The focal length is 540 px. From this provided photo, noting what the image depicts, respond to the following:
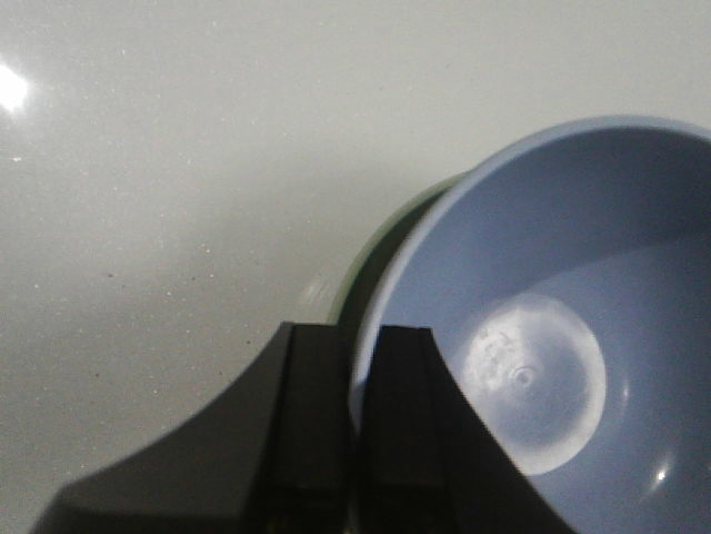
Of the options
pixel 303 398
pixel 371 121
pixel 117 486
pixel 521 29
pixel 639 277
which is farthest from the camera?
pixel 521 29

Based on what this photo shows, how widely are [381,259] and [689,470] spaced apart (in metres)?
0.113

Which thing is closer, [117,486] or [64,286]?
[117,486]

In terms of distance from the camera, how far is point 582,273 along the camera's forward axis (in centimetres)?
16.7

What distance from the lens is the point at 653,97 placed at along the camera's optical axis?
252 millimetres

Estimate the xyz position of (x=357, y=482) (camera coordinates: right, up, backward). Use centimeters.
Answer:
(0.0, -3.7, -8.4)

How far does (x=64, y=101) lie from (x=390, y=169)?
0.403 feet

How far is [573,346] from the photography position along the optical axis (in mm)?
171

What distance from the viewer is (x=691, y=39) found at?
0.262 meters

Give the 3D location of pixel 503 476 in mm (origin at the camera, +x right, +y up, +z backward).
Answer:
(20, -31, -74)

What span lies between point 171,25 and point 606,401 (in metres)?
0.204

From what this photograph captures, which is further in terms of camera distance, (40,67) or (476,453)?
(40,67)

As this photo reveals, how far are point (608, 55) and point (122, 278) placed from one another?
228mm

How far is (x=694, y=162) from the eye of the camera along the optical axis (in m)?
0.136

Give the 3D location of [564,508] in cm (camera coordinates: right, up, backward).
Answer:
(6.1, -7.8, -16.1)

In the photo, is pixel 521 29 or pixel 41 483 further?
pixel 521 29

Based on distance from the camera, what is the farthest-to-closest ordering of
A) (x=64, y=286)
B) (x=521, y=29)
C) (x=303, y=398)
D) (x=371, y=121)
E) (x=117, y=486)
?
1. (x=521, y=29)
2. (x=371, y=121)
3. (x=64, y=286)
4. (x=303, y=398)
5. (x=117, y=486)

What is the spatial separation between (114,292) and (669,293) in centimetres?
17.9

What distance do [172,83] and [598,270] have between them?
164 mm

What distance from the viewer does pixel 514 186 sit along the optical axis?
13.9 cm

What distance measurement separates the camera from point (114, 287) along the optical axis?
0.627 ft

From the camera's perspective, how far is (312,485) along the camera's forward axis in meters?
0.072

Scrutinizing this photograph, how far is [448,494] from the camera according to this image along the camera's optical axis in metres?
0.070
